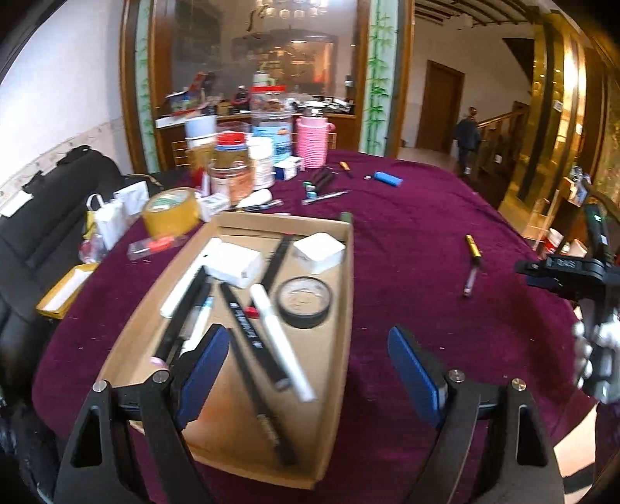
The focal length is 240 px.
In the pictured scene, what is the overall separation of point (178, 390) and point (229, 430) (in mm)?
131

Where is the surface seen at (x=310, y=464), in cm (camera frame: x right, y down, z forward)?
(0.1, 15.3, 13.1)

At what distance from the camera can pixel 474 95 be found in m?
3.149

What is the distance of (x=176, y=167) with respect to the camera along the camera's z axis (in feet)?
4.186

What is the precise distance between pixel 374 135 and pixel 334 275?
1.384m

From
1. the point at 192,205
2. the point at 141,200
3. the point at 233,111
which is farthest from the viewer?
the point at 233,111

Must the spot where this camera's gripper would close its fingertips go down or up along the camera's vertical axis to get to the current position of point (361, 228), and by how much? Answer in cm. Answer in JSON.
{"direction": "up", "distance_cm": 8.9}

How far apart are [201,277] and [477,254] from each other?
16.85 inches

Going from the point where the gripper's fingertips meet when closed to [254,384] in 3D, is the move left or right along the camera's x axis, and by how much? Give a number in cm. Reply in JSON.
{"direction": "left", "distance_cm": 4.5}

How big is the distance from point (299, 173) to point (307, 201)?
16.3 cm

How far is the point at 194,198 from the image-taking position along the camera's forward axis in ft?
1.228

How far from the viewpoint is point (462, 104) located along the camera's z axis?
346.5 cm

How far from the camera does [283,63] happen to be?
3.415 feet

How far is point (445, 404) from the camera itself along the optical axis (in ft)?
0.191

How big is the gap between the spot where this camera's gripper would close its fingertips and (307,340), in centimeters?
10.0

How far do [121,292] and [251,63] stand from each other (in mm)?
1457

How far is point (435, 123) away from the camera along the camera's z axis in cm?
388.2

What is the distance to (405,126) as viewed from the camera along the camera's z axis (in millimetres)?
3989

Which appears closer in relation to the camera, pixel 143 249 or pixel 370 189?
pixel 143 249

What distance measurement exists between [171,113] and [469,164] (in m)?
3.615

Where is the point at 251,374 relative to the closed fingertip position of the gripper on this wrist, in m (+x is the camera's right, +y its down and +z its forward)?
(-0.049, 0.064, 0.055)

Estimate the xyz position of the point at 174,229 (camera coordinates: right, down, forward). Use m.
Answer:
(-0.225, -0.052, 0.353)

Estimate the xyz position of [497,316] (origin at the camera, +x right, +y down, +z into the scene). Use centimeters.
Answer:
(26.6, 7.8, 25.1)

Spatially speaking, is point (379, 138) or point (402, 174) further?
point (379, 138)

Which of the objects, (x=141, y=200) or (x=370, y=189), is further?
(x=141, y=200)

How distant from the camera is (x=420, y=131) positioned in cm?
403.6

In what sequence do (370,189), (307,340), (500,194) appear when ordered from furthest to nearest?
1. (500,194)
2. (370,189)
3. (307,340)
